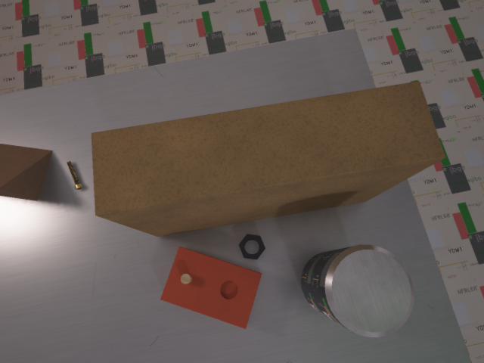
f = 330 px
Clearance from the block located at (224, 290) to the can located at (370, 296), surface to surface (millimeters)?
roughly 44 millimetres
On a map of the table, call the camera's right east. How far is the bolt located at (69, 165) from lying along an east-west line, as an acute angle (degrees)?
roughly 62°
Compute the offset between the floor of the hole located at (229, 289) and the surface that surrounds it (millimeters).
roughly 4 millimetres
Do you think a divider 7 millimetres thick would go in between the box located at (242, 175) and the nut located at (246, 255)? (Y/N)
Y
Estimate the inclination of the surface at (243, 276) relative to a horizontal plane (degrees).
roughly 0°
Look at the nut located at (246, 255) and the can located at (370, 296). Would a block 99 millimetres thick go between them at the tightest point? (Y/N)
N
